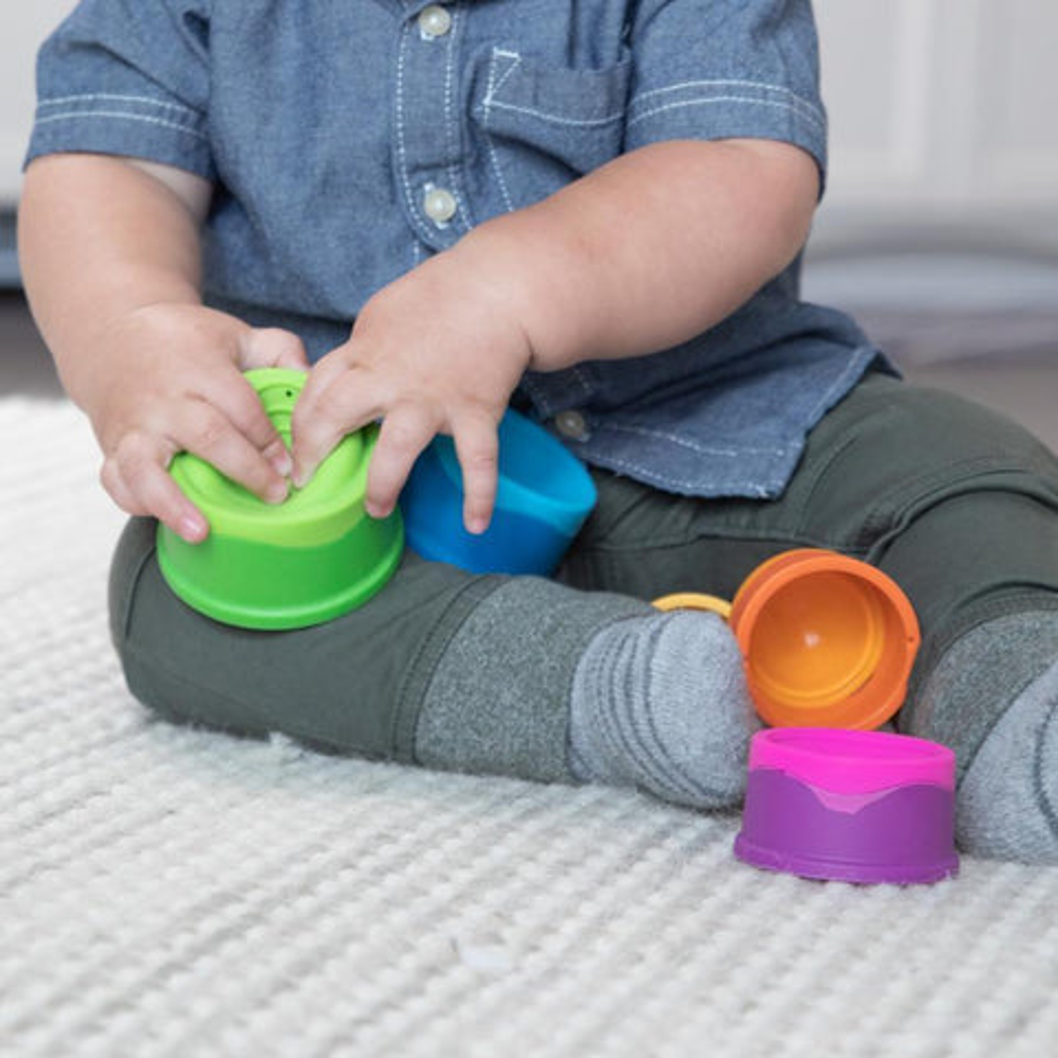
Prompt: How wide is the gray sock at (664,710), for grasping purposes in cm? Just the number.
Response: 5.9

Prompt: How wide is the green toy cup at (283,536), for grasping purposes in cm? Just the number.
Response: 7.8

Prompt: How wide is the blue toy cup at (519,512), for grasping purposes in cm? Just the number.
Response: 6.2

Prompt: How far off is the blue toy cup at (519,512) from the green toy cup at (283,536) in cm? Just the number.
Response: 9.5

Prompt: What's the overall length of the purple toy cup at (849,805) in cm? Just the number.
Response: 5.6

